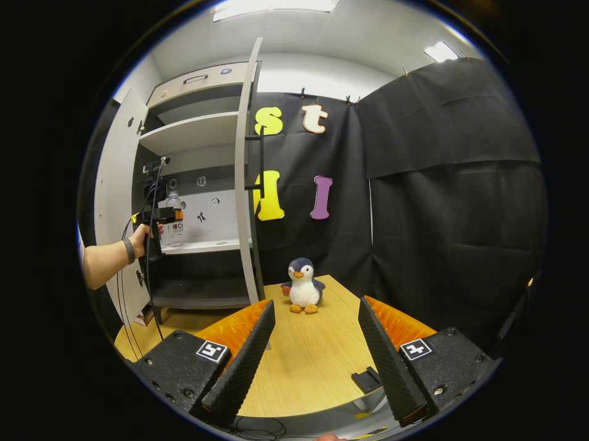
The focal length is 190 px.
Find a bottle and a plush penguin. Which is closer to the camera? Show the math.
Bottle: pixel (175, 235), depth: about 46.9 cm
Plush penguin: pixel (304, 286), depth: about 65.0 cm
Compare the depths: 46.9 < 65.0
Closer to the camera: bottle
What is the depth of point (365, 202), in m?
1.25
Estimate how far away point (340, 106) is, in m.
1.07
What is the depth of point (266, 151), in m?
0.96
